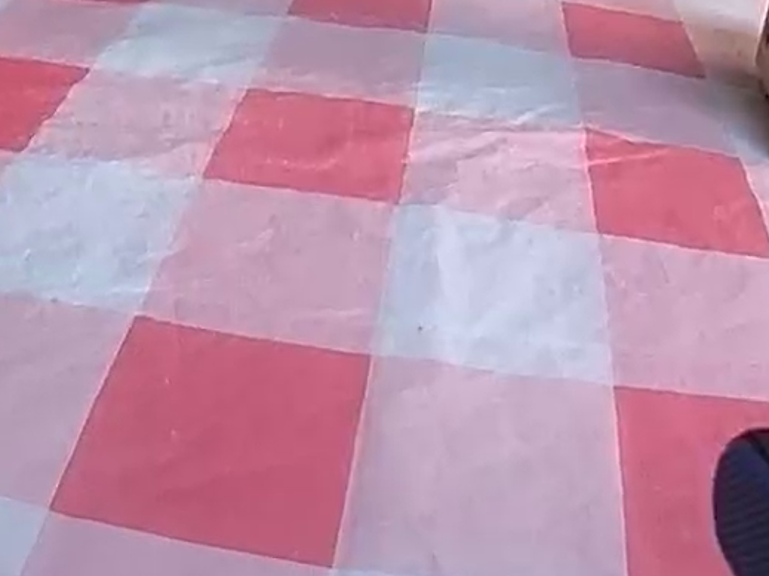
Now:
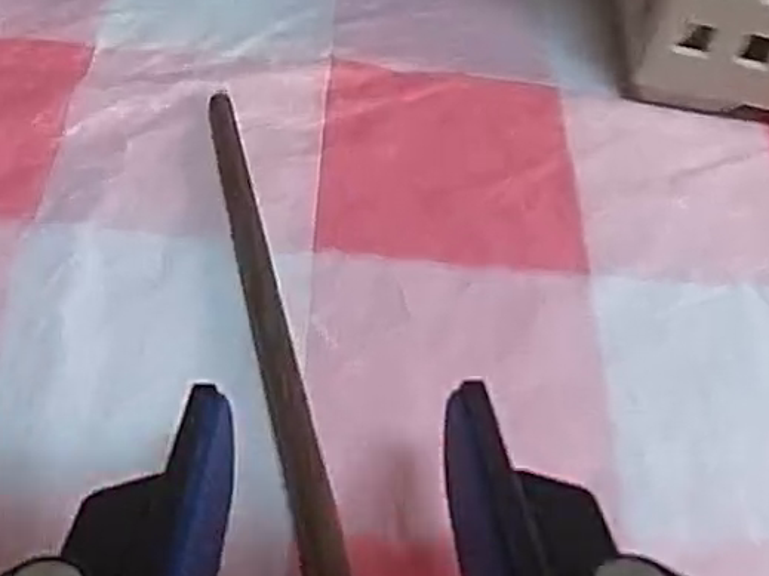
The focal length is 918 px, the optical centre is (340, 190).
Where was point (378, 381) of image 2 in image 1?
[654, 307]
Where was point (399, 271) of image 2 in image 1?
[656, 250]
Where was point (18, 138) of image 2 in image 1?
[373, 156]
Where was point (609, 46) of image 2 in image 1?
out of view
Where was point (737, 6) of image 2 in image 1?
out of view
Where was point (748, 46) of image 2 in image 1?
out of view
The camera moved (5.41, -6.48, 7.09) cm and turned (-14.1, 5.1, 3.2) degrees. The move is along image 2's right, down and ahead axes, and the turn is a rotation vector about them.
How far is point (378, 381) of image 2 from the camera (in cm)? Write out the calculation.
Match in image 1: (654, 307)
Lens distortion: too large to triangulate
Estimated depth ≈ 16.2 cm
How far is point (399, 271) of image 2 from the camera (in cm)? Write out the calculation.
Match in image 1: (656, 250)
Lens distortion: too large to triangulate
Estimated depth ≈ 17.8 cm
